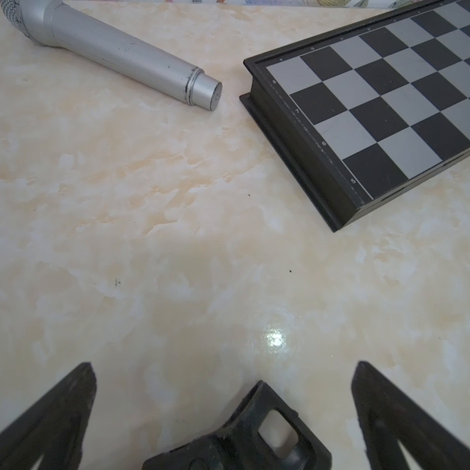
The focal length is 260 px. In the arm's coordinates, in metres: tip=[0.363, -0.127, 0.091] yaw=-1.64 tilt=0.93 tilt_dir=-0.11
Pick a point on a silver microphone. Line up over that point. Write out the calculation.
Silver microphone: pixel (49, 22)
Where the gripper would land: (217, 374)
Offset right in the image ~ -0.157 m
Offset up in the image ~ 0.266 m
Image right, in the arm's axes = (cos(yaw), sin(yaw)) = (cos(-1.64), sin(-1.64)) = (-0.069, -0.998)
Image up, in the arm's axes = (-sin(yaw), cos(yaw)) = (0.998, -0.069)
Move = offset right * image right + offset up * image up = -0.157 * (-0.069, -0.998) + 0.266 * (0.998, -0.069) = (0.276, 0.138) m
New position = tip + move = (0.363, -0.127) + (0.276, 0.138) = (0.639, 0.011) m
Distance to move = sqrt(0.276**2 + 0.138**2) = 0.309 m
Lined up before moving (within 0.02 m)? 0.309 >= 0.02, so no
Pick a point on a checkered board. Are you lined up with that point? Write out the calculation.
Checkered board: pixel (396, 93)
Where the gripper would land: (217, 374)
Offset right in the image ~ 0.145 m
Offset up in the image ~ 0.193 m
Image right, in the arm's axes = (cos(yaw), sin(yaw)) = (cos(-1.64), sin(-1.64)) = (-0.069, -0.998)
Image up, in the arm's axes = (-sin(yaw), cos(yaw)) = (0.998, -0.069)
Move = offset right * image right + offset up * image up = 0.145 * (-0.069, -0.998) + 0.193 * (0.998, -0.069) = (0.183, -0.158) m
New position = tip + move = (0.363, -0.127) + (0.183, -0.158) = (0.546, -0.285) m
Distance to move = sqrt(0.183**2 + (-0.158)**2) = 0.242 m
Lined up (within 0.02 m)? 0.242 >= 0.02, so no
